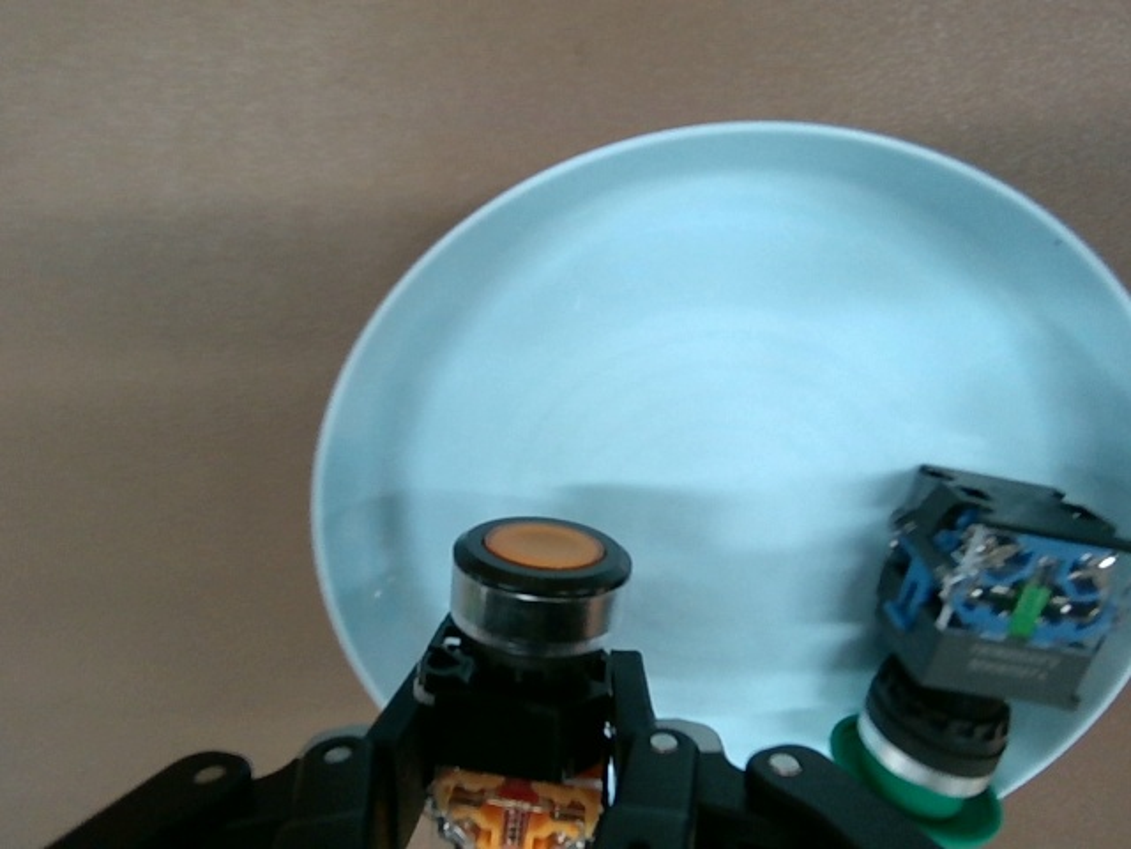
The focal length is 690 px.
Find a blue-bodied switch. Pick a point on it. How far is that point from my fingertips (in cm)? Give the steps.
Where the fingertips would meet: at (528, 691), depth ~ 16.4 cm
Blue-bodied switch: at (999, 611), depth ~ 13.2 cm
Forward = object depth - fingertip depth = 13.2 - 16.4 = -3.2 cm
Right of the fingertips ~ 9.4 cm
Down from the fingertips ~ -2.7 cm
Straight-line distance = sqrt(forward**2 + right**2 + down**2) = sqrt((-3.2)**2 + 9.4**2 + (-2.7)**2) = 10.3 cm
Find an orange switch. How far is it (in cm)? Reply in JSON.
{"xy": [536, 604], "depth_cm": 12.4}
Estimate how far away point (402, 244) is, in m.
0.144
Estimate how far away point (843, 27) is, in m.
0.122
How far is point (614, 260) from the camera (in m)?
0.138
